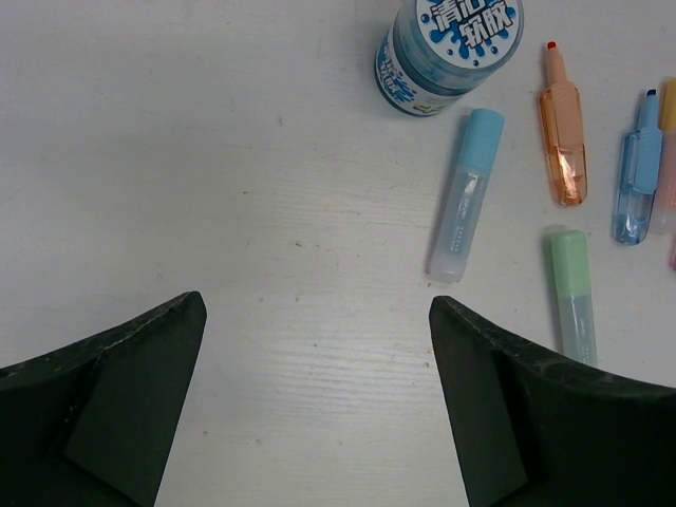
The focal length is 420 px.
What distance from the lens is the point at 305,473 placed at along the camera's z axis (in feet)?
0.905

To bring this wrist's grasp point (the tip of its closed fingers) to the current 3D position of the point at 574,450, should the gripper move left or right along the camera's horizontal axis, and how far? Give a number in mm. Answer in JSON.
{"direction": "right", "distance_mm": 42}

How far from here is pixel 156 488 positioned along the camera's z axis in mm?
114

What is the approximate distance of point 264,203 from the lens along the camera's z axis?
0.269 meters

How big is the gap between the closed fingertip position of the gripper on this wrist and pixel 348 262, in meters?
0.131

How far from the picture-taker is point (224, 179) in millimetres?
265

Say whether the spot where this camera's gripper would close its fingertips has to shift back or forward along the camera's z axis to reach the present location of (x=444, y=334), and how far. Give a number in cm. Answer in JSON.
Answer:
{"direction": "back", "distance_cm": 1.9}

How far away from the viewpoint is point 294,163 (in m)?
0.272

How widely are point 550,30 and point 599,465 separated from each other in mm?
335

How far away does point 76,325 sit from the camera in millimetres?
252

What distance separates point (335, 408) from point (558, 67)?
28.5 cm

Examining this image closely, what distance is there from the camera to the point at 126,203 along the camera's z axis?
0.255 meters

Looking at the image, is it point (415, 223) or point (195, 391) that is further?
point (415, 223)

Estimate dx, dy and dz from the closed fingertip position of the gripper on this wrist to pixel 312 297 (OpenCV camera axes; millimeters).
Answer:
(-7, 10, 125)

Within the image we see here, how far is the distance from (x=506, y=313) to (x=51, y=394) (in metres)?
0.287

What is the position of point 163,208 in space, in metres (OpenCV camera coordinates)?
(-0.105, -0.031, 0.259)

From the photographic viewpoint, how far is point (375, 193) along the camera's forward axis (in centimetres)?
28.1

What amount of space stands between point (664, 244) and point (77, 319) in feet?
1.390

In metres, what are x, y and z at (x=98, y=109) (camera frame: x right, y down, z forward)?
(-0.142, -0.091, 0.252)

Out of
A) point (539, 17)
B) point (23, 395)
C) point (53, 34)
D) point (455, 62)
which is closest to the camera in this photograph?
point (23, 395)

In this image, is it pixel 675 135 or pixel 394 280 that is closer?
pixel 394 280

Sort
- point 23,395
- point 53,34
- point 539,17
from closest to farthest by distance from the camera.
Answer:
1. point 23,395
2. point 53,34
3. point 539,17

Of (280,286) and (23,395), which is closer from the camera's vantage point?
(23,395)

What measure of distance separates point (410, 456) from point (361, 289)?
0.402 ft

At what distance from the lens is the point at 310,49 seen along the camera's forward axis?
0.272 meters

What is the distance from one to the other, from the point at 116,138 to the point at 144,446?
0.210 meters

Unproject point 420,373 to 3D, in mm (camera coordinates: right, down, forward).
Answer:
(63, 81, 288)
